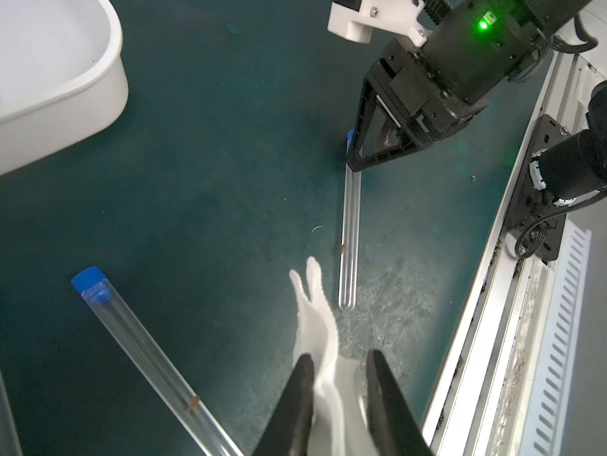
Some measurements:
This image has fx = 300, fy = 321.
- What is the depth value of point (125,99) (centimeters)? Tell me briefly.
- Looking through the camera, point (125,99) is about 24.5 cm away.
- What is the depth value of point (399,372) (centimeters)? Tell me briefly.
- Looking through the camera, point (399,372) is about 24.6 cm away.
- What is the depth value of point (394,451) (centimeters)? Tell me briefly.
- Looking through the camera, point (394,451) is about 6.2 cm away.
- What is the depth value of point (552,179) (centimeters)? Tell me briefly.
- Looking through the camera, point (552,179) is about 30.8 cm away.
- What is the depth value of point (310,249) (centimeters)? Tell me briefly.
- Looking through the camera, point (310,249) is about 25.7 cm away.
